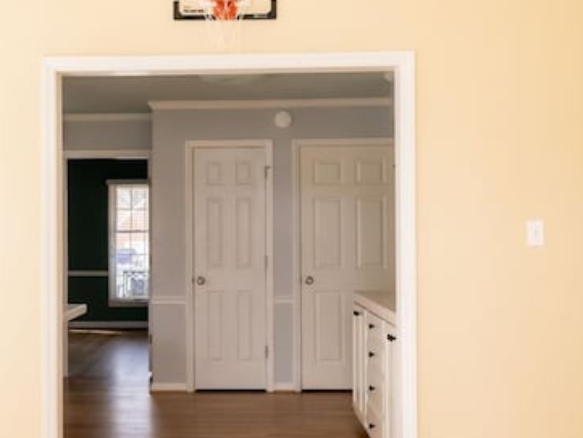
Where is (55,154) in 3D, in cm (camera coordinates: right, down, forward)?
(-101, -28, 302)

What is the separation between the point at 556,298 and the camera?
123 inches

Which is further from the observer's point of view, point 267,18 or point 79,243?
point 79,243

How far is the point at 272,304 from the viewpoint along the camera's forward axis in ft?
19.7

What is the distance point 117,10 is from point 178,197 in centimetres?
305

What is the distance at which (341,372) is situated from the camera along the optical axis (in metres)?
5.98

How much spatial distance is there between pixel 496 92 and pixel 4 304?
7.44ft

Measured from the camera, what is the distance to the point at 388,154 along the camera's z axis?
6.12 m

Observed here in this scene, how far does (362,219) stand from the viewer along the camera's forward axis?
19.9ft

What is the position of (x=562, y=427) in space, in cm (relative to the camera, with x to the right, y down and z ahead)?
(112, 87, 310)

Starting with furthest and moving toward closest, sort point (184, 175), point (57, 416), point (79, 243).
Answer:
point (79, 243) > point (184, 175) > point (57, 416)

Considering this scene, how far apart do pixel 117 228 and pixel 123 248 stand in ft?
0.98

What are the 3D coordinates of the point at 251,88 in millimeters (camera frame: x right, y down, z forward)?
(-312, -993, 5511)

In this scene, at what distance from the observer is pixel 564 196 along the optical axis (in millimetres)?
3130

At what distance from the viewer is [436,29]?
3125mm

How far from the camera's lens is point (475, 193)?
10.2 ft

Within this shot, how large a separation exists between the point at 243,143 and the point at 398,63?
10.1 feet

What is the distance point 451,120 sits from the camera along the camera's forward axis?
311 cm

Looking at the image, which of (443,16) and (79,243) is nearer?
(443,16)

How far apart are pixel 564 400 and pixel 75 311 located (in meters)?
2.96

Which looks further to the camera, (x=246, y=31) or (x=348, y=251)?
(x=348, y=251)

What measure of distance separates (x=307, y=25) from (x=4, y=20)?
130 cm

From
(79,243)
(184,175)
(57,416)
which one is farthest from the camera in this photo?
(79,243)
